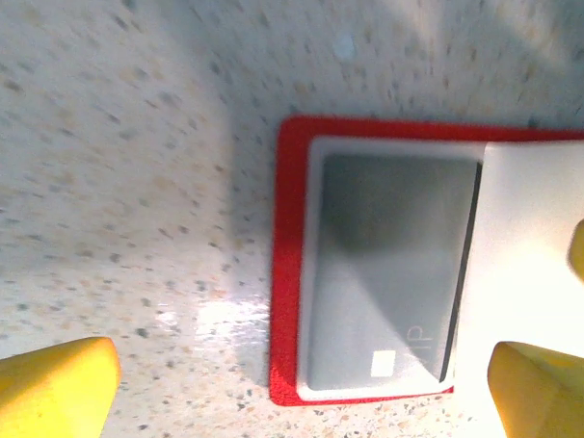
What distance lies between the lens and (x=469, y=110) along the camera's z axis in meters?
0.126

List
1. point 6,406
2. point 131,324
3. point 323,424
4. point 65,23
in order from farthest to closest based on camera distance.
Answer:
point 323,424 > point 131,324 > point 65,23 > point 6,406

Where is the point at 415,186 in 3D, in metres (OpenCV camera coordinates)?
(0.040, -0.011, 0.122)

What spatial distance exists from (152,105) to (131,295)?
6.3 cm

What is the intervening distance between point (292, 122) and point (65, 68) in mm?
68

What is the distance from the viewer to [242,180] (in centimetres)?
12.3

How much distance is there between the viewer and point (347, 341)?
0.430ft

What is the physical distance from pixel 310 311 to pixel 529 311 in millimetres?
92

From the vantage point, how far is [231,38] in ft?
0.367

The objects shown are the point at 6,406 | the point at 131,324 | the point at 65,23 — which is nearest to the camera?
the point at 6,406

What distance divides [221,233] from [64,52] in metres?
0.069

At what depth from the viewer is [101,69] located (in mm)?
110

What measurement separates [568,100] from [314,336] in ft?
0.399

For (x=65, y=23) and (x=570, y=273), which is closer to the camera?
(x=65, y=23)

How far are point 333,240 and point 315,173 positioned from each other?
0.074 ft

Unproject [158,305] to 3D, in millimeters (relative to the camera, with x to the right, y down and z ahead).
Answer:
(-46, 30, 130)

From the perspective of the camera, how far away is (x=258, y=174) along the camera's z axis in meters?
0.123

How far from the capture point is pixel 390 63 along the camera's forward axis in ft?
0.391

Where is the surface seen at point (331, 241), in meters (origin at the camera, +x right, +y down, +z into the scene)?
(0.013, 0.007, 0.123)

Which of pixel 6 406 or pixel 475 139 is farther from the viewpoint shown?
pixel 475 139

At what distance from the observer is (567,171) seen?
0.442 ft

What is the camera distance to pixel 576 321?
153 mm
